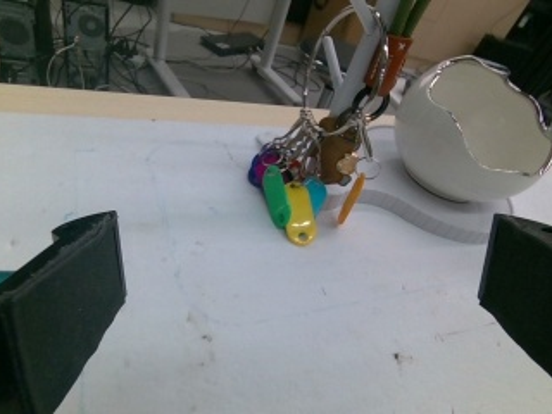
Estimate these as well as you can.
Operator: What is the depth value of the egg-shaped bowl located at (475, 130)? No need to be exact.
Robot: 384 mm.
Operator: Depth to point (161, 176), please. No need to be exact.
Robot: 276 mm.
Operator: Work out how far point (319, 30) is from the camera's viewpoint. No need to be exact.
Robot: 2264 mm.
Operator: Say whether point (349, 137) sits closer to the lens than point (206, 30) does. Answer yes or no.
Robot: Yes.
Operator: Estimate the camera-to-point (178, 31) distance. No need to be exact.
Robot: 2170 mm.
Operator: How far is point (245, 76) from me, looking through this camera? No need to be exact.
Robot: 1982 mm.
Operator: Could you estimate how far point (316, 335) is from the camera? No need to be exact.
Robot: 217 mm.
